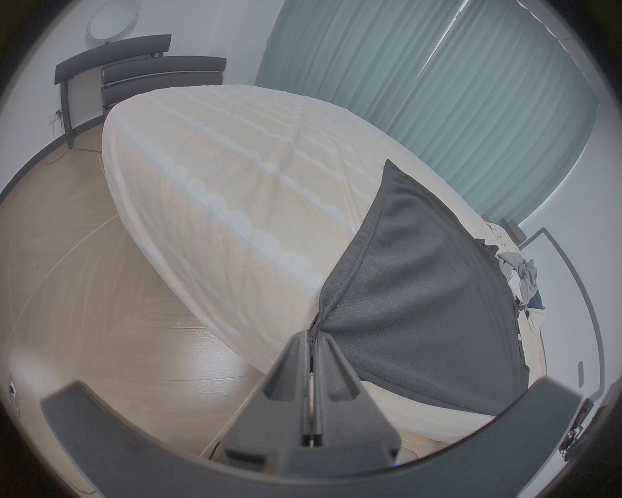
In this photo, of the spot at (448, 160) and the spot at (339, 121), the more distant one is the spot at (448, 160).
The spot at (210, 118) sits 7 in from the camera.
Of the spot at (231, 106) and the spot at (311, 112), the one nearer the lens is the spot at (231, 106).
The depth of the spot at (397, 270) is 6 in.
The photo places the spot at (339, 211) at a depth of 7 in.
